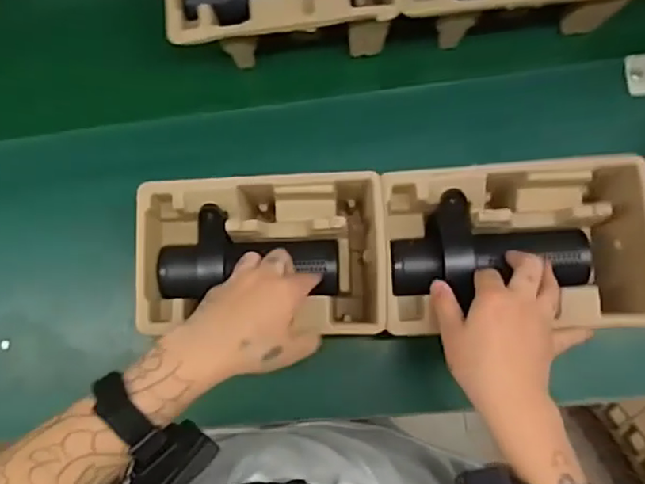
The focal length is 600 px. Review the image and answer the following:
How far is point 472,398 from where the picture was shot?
461 mm

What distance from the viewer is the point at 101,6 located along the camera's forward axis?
32.91 inches

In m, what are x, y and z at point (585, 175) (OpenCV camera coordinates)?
(0.217, -0.054, 0.560)

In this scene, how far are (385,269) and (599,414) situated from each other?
82.0 cm

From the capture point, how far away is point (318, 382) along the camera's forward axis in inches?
25.94

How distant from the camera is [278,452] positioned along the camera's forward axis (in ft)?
1.524

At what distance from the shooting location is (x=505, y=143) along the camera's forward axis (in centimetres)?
85.2

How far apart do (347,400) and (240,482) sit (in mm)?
243

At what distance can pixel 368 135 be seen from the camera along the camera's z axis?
91.2 centimetres

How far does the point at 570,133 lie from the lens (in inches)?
31.41

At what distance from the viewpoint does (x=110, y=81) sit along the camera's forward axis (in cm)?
86.0

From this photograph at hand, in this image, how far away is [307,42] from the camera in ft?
2.209

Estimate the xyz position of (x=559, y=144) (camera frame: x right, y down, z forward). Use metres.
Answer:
(0.284, -0.117, 0.812)

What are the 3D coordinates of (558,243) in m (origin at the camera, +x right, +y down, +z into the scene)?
(0.213, 0.004, 0.606)

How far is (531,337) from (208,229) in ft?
0.933
